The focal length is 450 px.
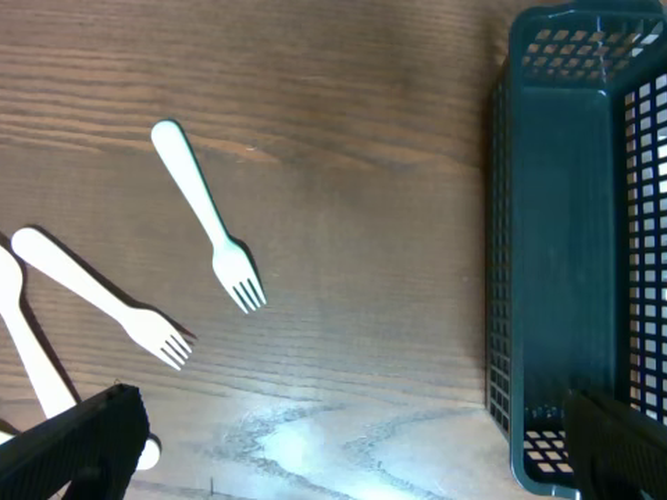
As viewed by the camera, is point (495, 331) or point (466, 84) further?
point (466, 84)

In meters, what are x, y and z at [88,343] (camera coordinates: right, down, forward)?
(-0.184, 0.071, 0.344)

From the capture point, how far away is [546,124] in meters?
0.352

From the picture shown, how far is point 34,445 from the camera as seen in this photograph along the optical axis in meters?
0.070

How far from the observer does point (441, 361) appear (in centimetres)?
34.5

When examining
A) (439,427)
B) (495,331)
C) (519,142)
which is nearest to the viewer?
(519,142)

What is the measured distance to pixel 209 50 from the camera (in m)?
0.357

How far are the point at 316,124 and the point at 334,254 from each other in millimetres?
103

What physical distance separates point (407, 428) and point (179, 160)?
0.269 meters

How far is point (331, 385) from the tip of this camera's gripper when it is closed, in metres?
0.258

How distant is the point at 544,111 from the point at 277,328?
0.271 meters

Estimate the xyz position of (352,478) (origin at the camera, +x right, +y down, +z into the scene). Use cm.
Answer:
(1.4, 17.3, 34.0)

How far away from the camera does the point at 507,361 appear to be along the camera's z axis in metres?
0.275

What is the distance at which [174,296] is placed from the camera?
34.7 centimetres

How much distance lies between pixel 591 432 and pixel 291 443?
0.962ft

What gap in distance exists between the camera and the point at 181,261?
34.8 centimetres

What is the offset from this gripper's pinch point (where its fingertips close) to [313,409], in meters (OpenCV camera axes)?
(-0.018, 0.087, 0.247)

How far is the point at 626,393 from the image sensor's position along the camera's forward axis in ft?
1.105

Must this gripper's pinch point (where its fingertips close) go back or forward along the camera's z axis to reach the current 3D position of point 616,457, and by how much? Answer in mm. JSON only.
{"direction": "back", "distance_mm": 21}

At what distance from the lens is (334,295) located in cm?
34.7

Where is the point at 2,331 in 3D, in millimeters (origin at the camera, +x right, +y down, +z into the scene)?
(-249, 61, 345)

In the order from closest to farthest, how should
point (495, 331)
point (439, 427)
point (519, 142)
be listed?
point (519, 142)
point (495, 331)
point (439, 427)

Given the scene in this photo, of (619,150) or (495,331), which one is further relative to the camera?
(619,150)

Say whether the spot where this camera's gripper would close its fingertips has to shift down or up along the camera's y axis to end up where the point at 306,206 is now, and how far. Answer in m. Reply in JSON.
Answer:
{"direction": "up", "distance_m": 0.068}

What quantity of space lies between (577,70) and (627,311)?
18.8 cm

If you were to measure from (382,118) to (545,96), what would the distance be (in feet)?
0.433

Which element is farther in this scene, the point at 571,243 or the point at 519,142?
the point at 571,243
